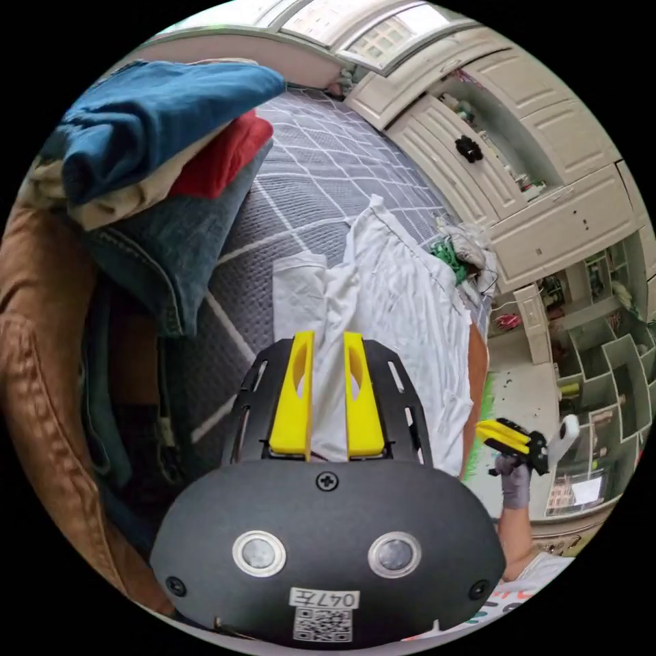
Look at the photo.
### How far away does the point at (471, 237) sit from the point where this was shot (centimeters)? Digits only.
119.5

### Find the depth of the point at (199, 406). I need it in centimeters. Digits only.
23.7

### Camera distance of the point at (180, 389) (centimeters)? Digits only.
22.6

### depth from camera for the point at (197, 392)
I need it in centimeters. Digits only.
24.1

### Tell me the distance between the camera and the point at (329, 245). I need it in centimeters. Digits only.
47.2

